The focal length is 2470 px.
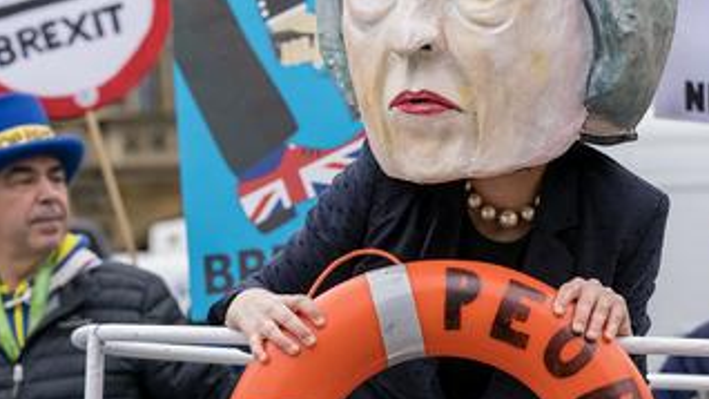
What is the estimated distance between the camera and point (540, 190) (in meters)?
3.13

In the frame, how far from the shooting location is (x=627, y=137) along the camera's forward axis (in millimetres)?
3120

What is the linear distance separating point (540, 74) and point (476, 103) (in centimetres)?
8

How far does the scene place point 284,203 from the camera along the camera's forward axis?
5.30m

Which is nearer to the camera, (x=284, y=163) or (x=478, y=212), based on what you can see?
(x=478, y=212)

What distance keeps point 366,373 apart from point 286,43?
254 centimetres

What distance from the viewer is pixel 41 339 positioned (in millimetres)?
4502

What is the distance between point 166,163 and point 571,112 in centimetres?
2375

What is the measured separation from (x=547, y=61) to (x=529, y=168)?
18cm

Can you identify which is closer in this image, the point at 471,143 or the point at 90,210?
the point at 471,143

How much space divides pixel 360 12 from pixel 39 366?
5.39 ft

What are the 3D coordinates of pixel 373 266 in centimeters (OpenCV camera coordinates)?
(2, 9, 317)

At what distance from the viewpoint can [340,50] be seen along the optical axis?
3140 millimetres

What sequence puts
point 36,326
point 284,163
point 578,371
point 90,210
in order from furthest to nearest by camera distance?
point 90,210
point 284,163
point 36,326
point 578,371

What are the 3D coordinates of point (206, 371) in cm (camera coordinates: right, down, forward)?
(-27, 31, 448)

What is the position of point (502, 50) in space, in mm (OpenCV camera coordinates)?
(175, -177, 2946)

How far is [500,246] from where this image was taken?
10.3 ft

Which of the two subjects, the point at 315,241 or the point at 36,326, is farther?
the point at 36,326

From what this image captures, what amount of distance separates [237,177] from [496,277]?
8.12ft

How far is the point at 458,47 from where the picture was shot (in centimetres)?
296

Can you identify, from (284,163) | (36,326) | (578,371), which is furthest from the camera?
(284,163)

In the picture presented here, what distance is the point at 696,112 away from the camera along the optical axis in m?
5.07

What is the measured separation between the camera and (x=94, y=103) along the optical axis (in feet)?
21.7
